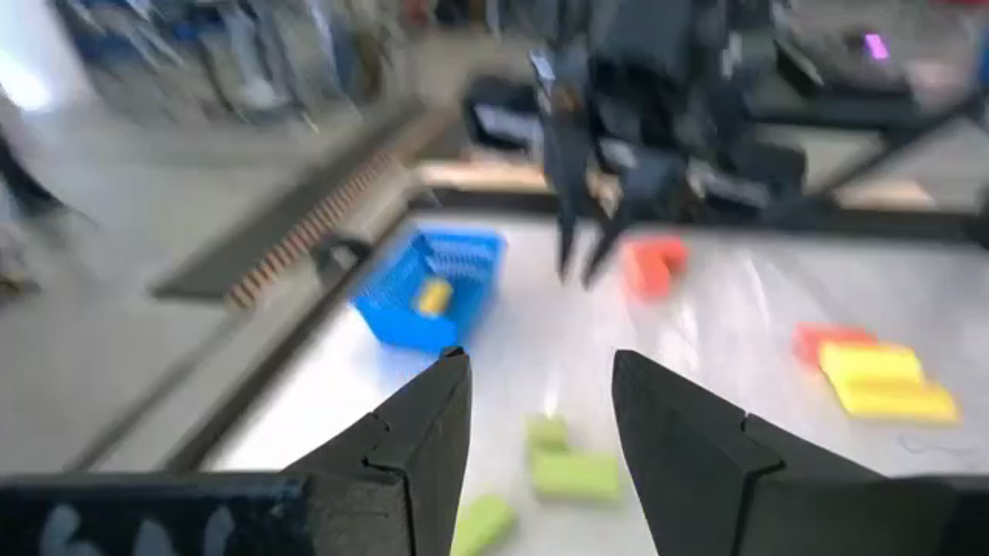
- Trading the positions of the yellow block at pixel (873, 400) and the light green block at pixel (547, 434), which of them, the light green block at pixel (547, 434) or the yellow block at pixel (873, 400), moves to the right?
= the light green block
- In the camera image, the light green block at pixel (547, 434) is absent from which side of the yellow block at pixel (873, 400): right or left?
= right
